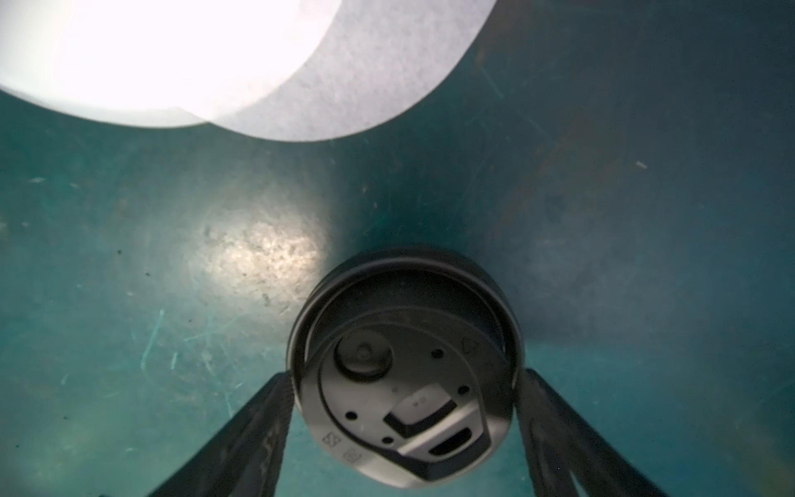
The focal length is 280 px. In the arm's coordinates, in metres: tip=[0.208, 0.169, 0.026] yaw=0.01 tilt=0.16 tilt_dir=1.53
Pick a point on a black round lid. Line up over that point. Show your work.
Black round lid: pixel (406, 369)
Going straight down, the gripper lands at: (398, 397)
Gap right in the picture ≈ 0.003 m
Gap up in the picture ≈ 0.012 m
Picture right, in the arm's axes = (cos(yaw), sin(yaw)) = (cos(0.01), sin(0.01)) = (1.000, 0.010)
Picture up, in the arm's axes = (-sin(yaw), cos(yaw)) = (-0.010, 1.000)
Move = gap right × picture right + gap up × picture up = 0.003 × (1.000, 0.010) + 0.012 × (-0.010, 1.000) = (0.003, 0.012) m
New position = tip + move = (0.208, 0.169) + (0.003, 0.012) = (0.211, 0.181) m
Length of the move = √(0.003² + 0.012²) = 0.012 m
Lined up to begin with (within 0.02 m)? 0.012 < 0.02, so yes
